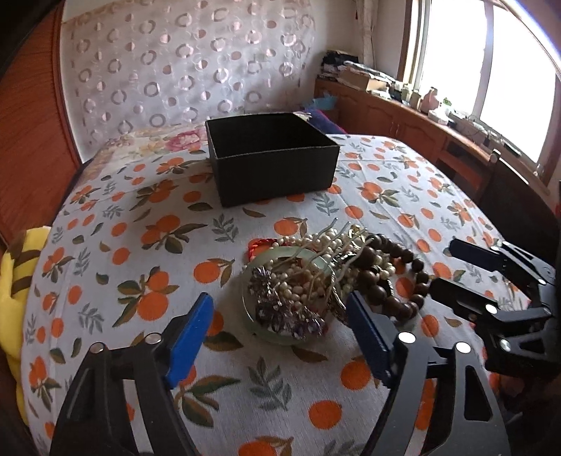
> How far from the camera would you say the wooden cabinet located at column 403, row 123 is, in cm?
The wooden cabinet located at column 403, row 123 is at a depth of 113.1 cm.
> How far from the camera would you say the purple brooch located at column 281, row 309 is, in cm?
The purple brooch located at column 281, row 309 is at a depth of 12.8 cm.
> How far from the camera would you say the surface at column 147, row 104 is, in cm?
The surface at column 147, row 104 is at a depth of 136.3 cm.
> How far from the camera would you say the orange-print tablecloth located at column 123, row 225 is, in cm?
The orange-print tablecloth located at column 123, row 225 is at a depth of 18.9 cm.
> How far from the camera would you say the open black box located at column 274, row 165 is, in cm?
The open black box located at column 274, row 165 is at a depth of 19.2 cm.
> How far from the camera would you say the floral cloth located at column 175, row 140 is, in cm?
The floral cloth located at column 175, row 140 is at a depth of 95.6 cm.
